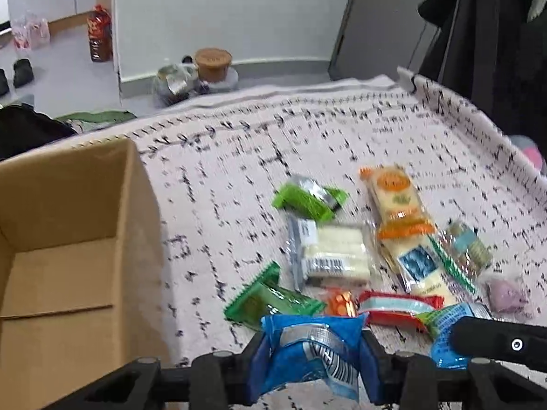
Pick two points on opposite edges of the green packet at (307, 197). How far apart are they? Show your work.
True size ≈ 5.7 cm
Opposite edges: (280, 188), (339, 208)
Size in pixels = √((339 − 280)² + (208 − 188)²) = 62 px
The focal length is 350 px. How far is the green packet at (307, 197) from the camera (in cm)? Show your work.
Distance from the camera = focal length × true size ÷ size in pixels = 350 × 5.7 ÷ 62 = 32.2 cm
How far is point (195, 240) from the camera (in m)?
0.28
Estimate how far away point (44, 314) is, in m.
0.21
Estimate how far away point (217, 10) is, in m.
1.01
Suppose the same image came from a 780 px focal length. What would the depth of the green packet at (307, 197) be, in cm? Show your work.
Distance from the camera = focal length × true size ÷ size in pixels = 780 × 5.7 ÷ 62 = 71.7 cm
